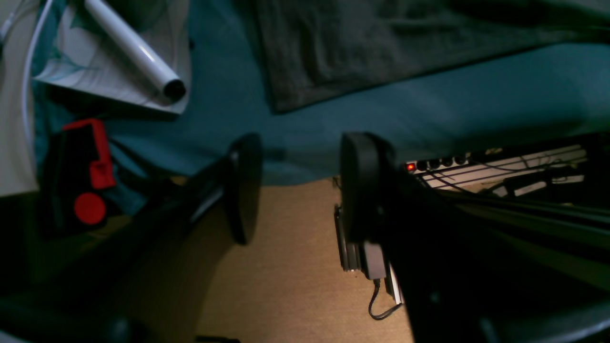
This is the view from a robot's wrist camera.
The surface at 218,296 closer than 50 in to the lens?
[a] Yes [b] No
[a]
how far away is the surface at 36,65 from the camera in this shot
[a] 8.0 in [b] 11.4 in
[a]
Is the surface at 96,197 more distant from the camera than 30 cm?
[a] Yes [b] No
[b]
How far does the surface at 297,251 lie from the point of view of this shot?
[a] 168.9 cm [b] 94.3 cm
[b]
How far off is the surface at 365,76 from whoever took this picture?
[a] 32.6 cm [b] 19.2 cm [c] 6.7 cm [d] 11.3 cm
[b]
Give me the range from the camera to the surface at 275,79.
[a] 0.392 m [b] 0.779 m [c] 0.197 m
[c]
